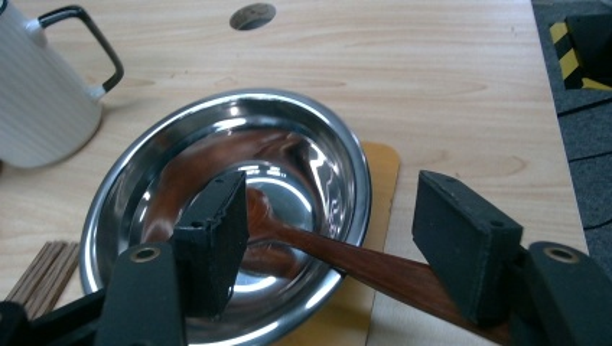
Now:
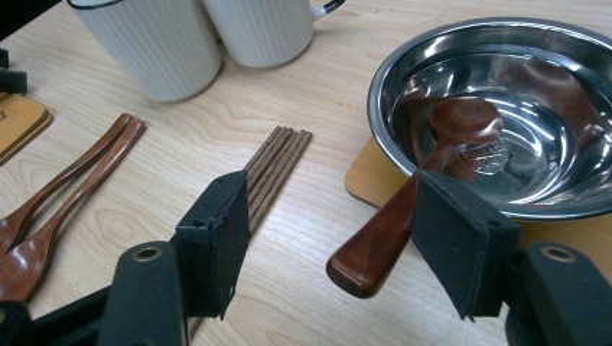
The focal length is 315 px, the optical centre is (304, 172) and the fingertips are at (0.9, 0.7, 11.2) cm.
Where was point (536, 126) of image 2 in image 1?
[288, 184]
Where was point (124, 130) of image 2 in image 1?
out of view
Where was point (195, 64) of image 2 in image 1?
out of view
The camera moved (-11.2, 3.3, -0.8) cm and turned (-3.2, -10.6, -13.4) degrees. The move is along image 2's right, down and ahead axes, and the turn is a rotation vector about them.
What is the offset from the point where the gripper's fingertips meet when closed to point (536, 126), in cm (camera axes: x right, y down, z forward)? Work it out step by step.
Same point in image 1: (288, 184)
Lens distortion: small
Without the rotation = (288, 184) rotated by (3.2, 10.6, 13.4) degrees = (346, 169)
Shift in x = 346 - 536 = -190 px
Pixels from centre = 346 - 304 = 42 px
Depth = (focal length * move right - pixels from centre * move ahead) / shift = (315 * (-11.2) - 42 * (-0.8)) / (-190) = (-3528 - (-33.6)) / (-190) = -3494.4 / (-190) = 18.4 cm
Right of the camera ~ 13.7 cm
Down from the camera ~ -2.8 cm
Offset = (right, down, depth) - fingertips = (13.7, -2.8, 18.4) - (0.9, 0.7, 11.2) = (12.8, -3.5, 7.2) cm
If I closed now, would that point be between the fingertips? no
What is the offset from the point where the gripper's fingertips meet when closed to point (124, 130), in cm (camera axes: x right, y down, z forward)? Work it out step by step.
Same point in image 1: out of view, so can't triangulate
Estimated depth ~ 27.2 cm
Right of the camera ~ -15.7 cm
Down from the camera ~ -3.7 cm
Offset = (right, down, depth) - fingertips = (-15.7, -3.7, 27.2) - (0.9, 0.7, 11.2) = (-16.6, -4.4, 16.0) cm
If I closed now, would that point be between the fingertips? no
